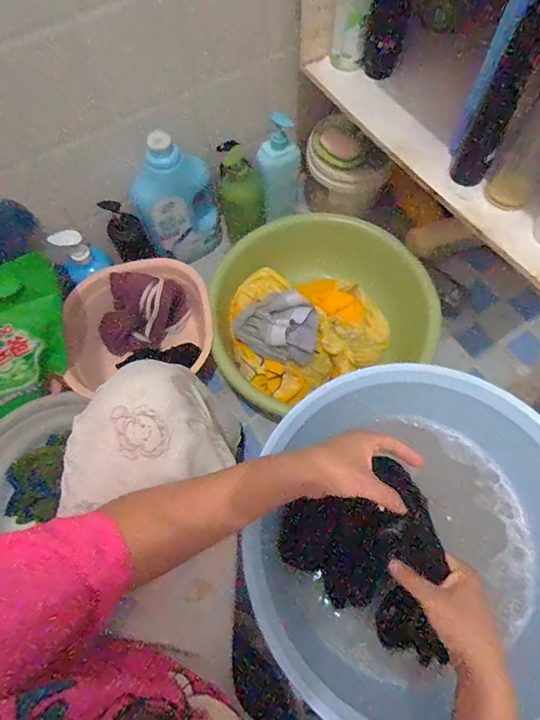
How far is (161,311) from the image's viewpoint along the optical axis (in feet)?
2.59

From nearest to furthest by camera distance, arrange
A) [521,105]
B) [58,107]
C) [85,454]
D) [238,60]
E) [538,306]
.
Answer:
1. [85,454]
2. [521,105]
3. [58,107]
4. [238,60]
5. [538,306]

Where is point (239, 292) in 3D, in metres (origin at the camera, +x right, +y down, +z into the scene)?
(-0.060, -0.132, 0.818)

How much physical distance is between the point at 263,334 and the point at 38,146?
42.9 centimetres

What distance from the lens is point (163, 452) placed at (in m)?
0.39

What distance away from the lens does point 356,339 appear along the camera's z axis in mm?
780

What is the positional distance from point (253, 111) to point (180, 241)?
282mm

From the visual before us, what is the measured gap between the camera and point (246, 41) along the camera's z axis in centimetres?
70.1

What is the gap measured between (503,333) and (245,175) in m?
0.62

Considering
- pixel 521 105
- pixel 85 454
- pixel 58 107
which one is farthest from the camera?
pixel 58 107

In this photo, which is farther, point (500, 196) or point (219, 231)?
point (219, 231)

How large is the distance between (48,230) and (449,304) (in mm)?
787

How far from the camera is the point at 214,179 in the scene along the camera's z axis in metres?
0.82

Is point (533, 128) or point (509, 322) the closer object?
point (533, 128)

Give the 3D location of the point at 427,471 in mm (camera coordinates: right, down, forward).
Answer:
(211, 150, 559)

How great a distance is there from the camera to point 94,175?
2.303 feet

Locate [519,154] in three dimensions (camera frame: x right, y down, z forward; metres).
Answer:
(0.317, -0.261, 0.529)

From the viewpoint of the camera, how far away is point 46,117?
557mm

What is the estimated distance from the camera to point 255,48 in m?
0.72

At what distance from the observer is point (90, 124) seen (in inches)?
24.51

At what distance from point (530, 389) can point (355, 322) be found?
38.7 centimetres

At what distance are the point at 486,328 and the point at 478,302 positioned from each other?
5.8cm

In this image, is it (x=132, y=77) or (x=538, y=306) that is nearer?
(x=132, y=77)
